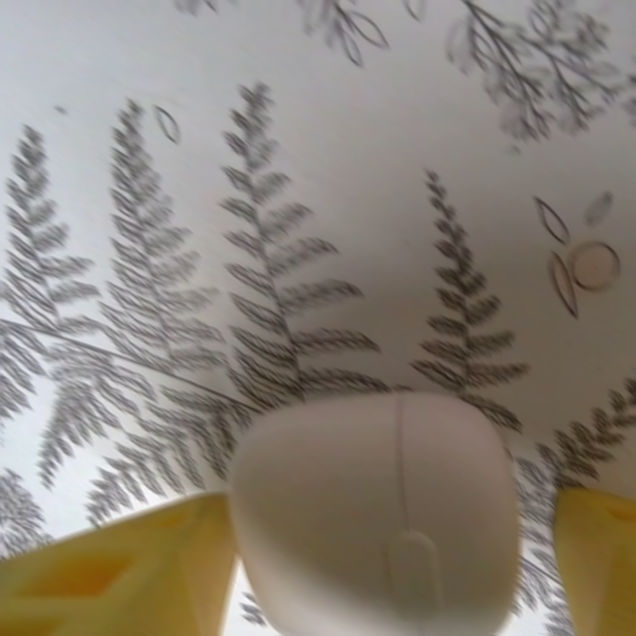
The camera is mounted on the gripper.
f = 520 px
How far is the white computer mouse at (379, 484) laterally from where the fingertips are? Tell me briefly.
0.3 centimetres to the left to line up with the white computer mouse at (379, 484).
